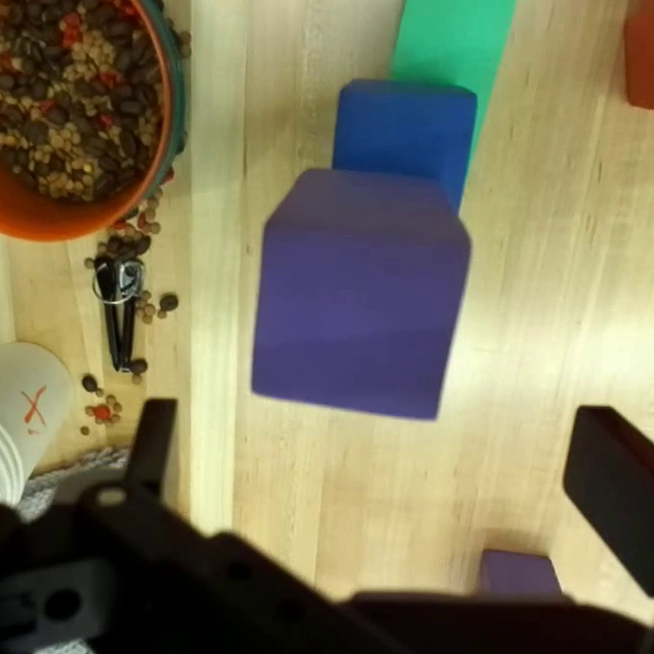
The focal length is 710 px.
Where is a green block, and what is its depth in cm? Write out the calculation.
Position in the image: (454, 30)
Endpoints: (396, 46), (495, 74)
Apparent size = √((495 - 396)² + (74 - 46)²) = 103 px
Actual size ≈ 3.5 cm
Depth = focal length × actual size / apparent size = 710 × 3.5 / 103 = 24.1 cm
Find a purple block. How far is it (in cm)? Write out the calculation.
Position in the image: (514, 574)
Endpoints: (479, 571), (556, 575)
Apparent size = √((556 - 479)² + (575 - 571)²) = 77 px
Actual size ≈ 4.1 cm
Depth = focal length × actual size / apparent size = 710 × 4.1 / 77 = 37.8 cm
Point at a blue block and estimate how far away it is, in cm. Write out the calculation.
Position in the image: (402, 122)
Endpoints: (335, 131), (470, 150)
Apparent size = √((470 - 335)² + (150 - 131)²) = 136 px
Actual size ≈ 3.6 cm
Depth = focal length × actual size / apparent size = 710 × 3.6 / 136 = 18.8 cm
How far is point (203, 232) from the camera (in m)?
0.370
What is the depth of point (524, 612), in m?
0.093
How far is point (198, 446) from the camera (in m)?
0.422
